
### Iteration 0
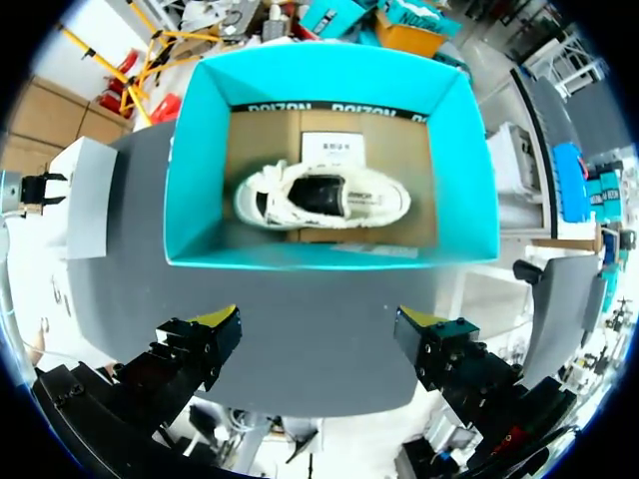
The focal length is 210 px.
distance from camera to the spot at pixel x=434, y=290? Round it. 35 cm

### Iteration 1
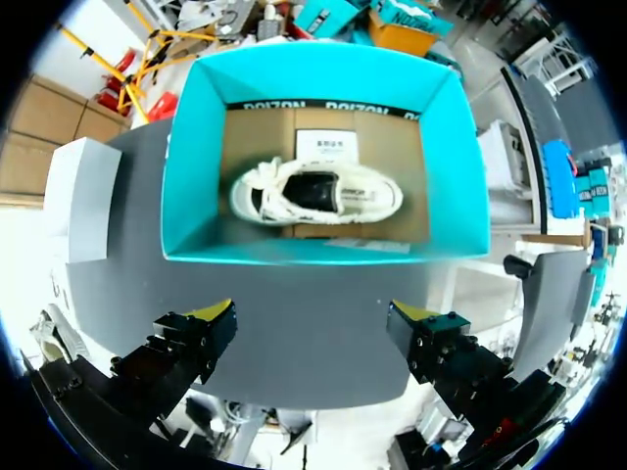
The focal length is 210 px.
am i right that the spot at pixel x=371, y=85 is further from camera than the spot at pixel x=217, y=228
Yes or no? no
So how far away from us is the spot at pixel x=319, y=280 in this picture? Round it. 35 cm
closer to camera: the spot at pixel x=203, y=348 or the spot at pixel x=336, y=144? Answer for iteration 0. the spot at pixel x=203, y=348
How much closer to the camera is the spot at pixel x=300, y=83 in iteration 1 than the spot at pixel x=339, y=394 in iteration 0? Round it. 8 cm
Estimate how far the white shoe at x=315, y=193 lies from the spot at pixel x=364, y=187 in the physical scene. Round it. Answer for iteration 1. 9 cm
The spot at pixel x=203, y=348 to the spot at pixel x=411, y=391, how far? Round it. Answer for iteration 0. 50 cm
